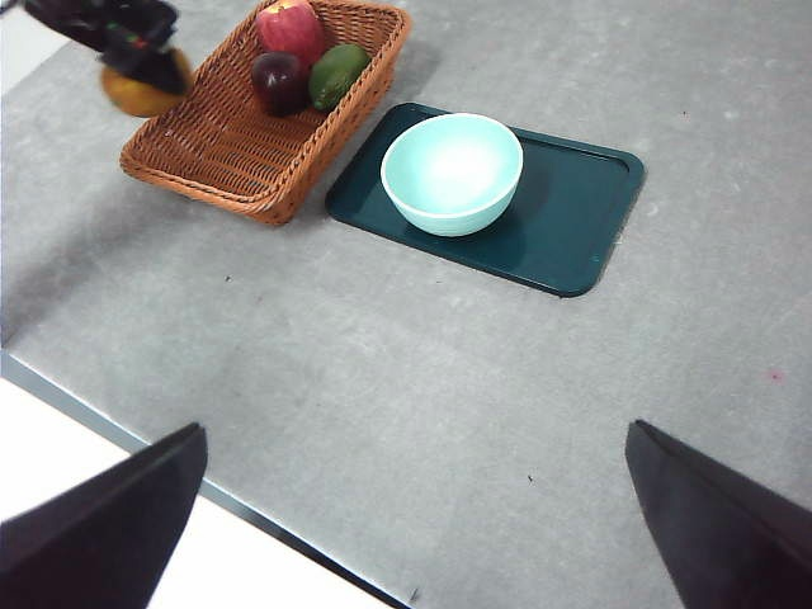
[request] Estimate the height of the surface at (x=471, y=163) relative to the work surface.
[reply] 2.4cm
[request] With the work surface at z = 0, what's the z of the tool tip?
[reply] 28.9cm
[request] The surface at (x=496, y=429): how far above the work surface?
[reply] 0.0cm
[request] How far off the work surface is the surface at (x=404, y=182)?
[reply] 3.8cm
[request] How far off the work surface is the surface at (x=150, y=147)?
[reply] 4.9cm
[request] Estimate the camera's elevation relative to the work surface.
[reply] 40.8cm
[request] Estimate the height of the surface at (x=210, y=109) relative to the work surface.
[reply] 3.4cm
